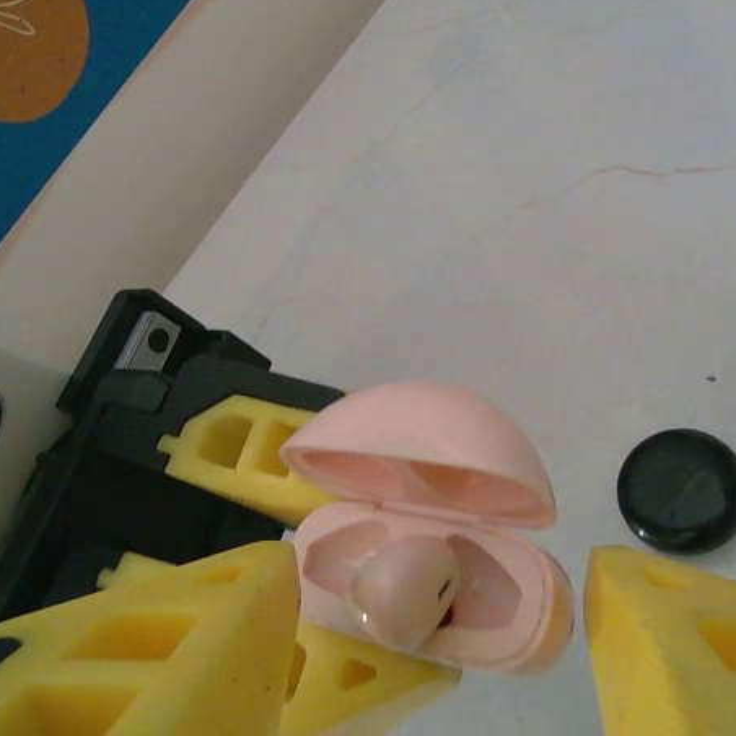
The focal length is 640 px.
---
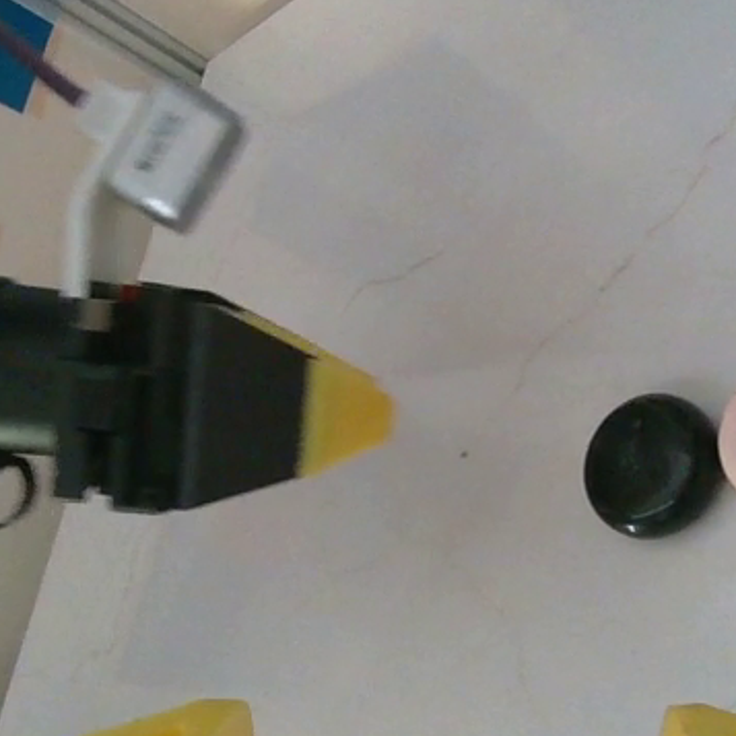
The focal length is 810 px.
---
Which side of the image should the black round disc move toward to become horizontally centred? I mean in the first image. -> Left
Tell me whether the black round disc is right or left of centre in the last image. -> Right
